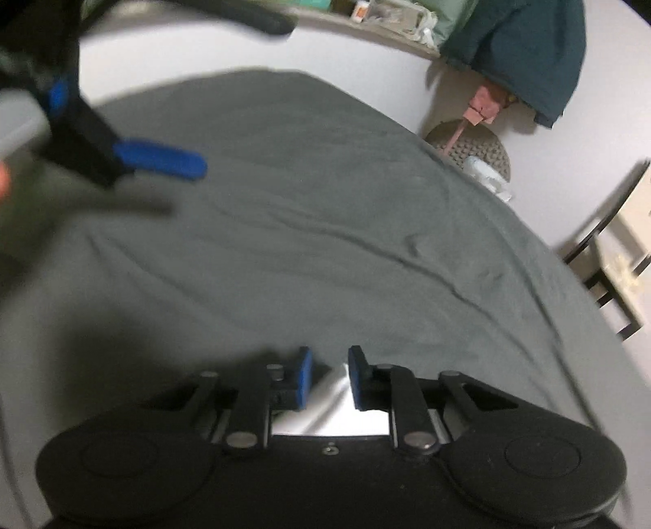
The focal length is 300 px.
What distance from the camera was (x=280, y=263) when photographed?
0.755 feet

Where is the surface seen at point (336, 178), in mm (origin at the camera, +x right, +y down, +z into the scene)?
(4, -115, 321)

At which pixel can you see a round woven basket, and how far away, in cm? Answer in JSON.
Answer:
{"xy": [476, 148], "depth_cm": 130.2}

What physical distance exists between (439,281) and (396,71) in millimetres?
907

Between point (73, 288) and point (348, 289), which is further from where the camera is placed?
point (348, 289)

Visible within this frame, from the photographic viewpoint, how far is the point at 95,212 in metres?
0.191

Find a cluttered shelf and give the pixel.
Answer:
(385, 25)

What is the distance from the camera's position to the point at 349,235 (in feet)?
0.898

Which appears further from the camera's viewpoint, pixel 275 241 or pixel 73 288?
pixel 275 241

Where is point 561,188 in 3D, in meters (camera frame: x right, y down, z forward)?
(1.154, -0.471, 1.148)

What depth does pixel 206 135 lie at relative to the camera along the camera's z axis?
297mm

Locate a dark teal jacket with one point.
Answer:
[525, 53]

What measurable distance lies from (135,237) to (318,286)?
149 millimetres

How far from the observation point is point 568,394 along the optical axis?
255mm

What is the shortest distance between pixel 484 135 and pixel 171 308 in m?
1.574

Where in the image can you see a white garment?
(329, 411)

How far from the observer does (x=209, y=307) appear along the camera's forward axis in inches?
7.39

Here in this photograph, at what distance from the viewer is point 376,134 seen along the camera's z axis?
16.70 inches

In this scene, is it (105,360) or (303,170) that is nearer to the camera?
(105,360)

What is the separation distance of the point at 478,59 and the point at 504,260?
3.218 feet

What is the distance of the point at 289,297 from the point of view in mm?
215

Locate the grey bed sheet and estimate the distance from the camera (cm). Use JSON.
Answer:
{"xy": [325, 243], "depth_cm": 25.9}
